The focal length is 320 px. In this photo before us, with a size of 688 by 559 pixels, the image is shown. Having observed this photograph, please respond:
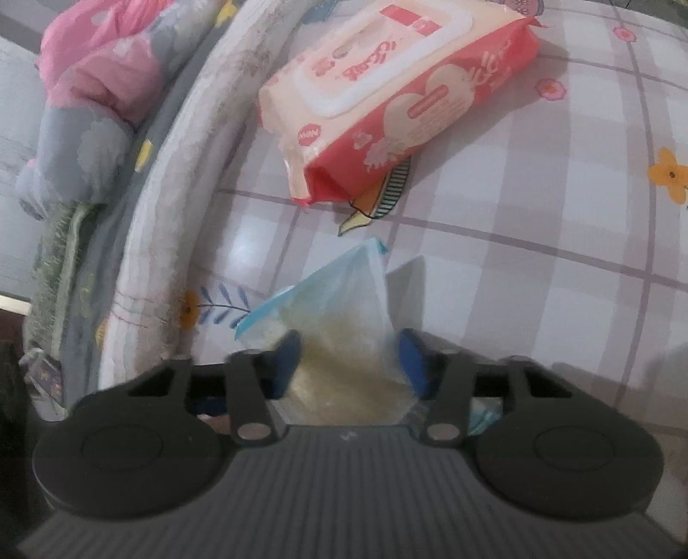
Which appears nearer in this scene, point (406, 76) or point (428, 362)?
point (428, 362)

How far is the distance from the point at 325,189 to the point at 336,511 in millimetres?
165

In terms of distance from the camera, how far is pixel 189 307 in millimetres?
258

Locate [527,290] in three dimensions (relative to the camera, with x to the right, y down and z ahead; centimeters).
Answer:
(8.7, 0.9, 14.3)

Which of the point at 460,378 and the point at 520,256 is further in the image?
the point at 520,256

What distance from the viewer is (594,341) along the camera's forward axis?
0.395 ft

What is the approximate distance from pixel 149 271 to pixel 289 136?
164mm

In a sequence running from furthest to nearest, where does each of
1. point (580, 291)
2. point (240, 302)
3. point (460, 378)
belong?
point (240, 302) > point (580, 291) > point (460, 378)

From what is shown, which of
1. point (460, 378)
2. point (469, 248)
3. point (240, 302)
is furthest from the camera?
point (240, 302)

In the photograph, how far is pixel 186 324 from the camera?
0.26 m

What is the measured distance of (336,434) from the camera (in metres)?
0.06

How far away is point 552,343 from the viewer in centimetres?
13.1

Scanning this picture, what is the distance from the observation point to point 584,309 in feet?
0.41

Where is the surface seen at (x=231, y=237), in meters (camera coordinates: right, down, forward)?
(-0.097, -0.028, 0.246)

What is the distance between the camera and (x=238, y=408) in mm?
64

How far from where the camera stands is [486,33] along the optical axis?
0.13 m

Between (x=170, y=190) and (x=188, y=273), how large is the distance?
7.7 cm

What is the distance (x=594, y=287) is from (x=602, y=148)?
8.2 centimetres

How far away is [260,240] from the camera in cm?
23.1

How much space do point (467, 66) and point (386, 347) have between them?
0.15 meters

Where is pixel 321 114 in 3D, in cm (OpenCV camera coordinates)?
(-1.7, -8.8, 16.5)

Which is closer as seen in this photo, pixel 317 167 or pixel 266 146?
pixel 317 167
